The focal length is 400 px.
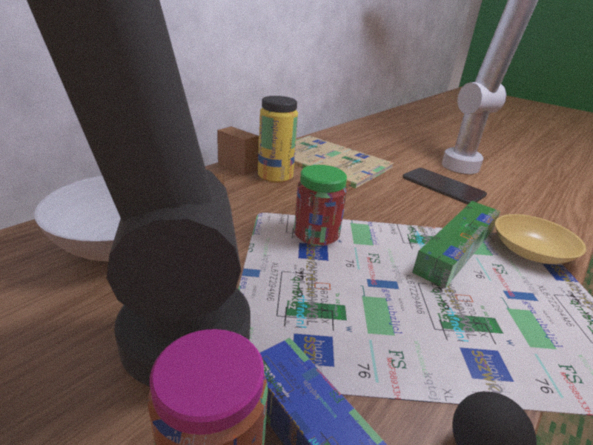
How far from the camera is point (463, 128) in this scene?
807 millimetres

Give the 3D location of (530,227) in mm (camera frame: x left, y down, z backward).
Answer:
(-361, 7, -613)

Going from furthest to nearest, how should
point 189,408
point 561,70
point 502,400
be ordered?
1. point 561,70
2. point 502,400
3. point 189,408

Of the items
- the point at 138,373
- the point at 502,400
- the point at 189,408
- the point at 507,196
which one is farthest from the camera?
the point at 507,196

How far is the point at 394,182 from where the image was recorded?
76.3cm

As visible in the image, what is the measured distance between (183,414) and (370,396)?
0.193 meters

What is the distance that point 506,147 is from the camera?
1.017 metres

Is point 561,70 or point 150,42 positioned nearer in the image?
point 150,42

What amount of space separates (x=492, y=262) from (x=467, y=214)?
8.1cm

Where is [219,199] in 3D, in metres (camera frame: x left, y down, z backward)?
(0.064, -0.019, -0.329)

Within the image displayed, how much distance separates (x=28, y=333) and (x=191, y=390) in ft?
0.830

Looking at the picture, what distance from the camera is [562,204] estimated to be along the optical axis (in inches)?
29.04

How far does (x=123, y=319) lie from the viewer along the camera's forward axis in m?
0.357

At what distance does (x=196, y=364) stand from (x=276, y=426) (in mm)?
109

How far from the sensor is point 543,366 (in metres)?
0.394

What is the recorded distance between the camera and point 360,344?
0.400 metres

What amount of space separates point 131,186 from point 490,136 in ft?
3.492

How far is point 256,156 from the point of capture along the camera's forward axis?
745 millimetres

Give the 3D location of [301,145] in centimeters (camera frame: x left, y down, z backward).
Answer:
(-1.1, -16.9, -87.4)

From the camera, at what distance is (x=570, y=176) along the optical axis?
870 mm

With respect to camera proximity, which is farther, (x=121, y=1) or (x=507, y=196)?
(x=507, y=196)

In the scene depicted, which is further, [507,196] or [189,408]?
[507,196]

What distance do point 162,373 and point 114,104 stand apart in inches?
6.31
